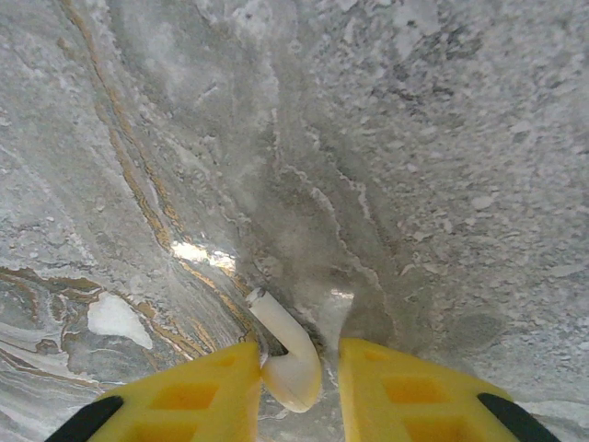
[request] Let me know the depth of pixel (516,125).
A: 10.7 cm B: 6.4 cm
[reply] B: 6.4 cm
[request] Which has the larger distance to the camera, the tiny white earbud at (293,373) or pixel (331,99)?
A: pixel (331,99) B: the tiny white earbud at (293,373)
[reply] B: the tiny white earbud at (293,373)
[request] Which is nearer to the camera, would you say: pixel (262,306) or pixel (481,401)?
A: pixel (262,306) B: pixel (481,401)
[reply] B: pixel (481,401)
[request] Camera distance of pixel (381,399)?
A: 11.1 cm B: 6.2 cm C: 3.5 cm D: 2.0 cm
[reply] B: 6.2 cm
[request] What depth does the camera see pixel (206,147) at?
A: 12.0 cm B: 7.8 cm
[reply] B: 7.8 cm
